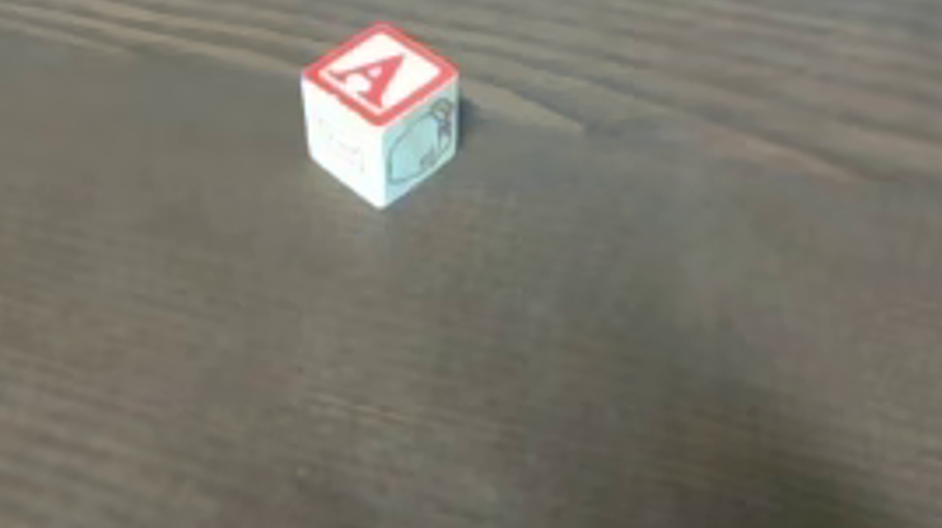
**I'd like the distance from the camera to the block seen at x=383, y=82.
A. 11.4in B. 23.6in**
A. 11.4in

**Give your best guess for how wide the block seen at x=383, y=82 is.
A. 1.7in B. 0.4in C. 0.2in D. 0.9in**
A. 1.7in

